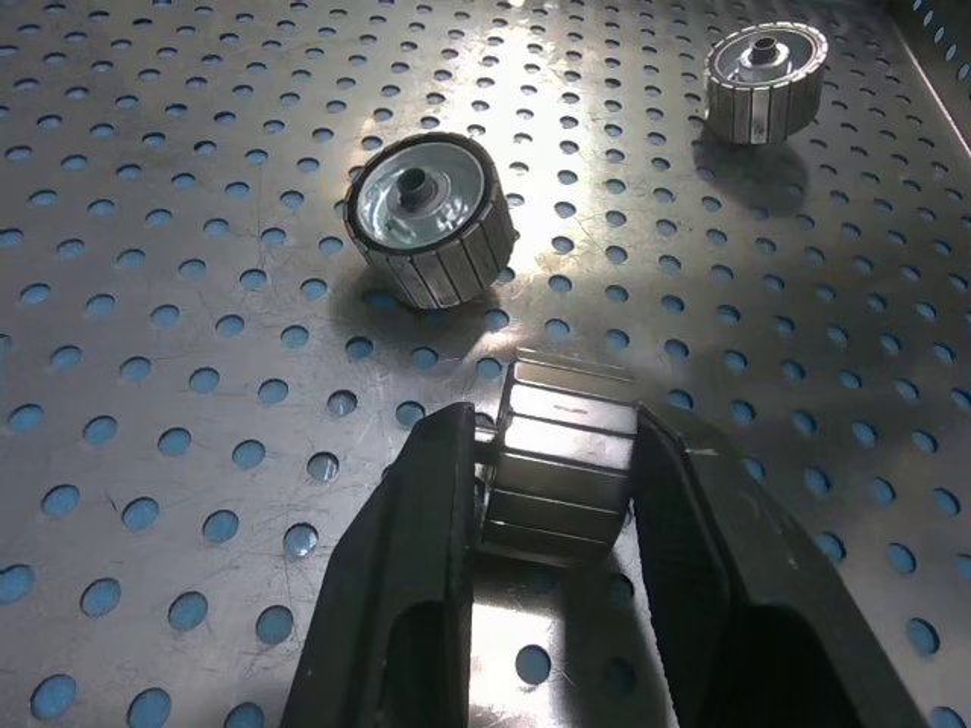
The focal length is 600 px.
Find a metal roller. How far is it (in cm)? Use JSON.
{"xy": [763, 72], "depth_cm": 18.0}
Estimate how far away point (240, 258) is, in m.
0.15
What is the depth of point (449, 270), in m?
0.13
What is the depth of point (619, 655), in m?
0.10
